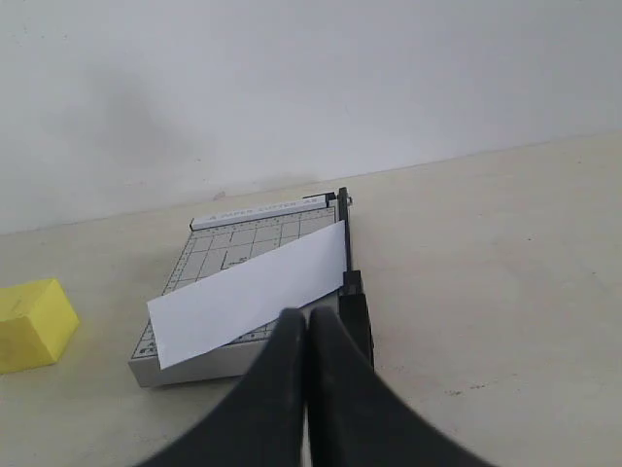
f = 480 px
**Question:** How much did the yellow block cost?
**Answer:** The photo can't show what the yellow block cost.

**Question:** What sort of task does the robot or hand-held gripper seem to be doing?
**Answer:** Reaching toward items on a table

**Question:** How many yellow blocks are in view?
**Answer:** Just one

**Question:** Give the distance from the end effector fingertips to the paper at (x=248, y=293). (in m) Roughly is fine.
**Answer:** 0.32

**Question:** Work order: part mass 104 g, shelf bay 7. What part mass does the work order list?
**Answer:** 104 g

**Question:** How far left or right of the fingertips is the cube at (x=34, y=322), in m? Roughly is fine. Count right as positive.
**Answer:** -0.25

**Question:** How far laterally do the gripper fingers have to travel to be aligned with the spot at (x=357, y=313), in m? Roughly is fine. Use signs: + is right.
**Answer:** 0.04

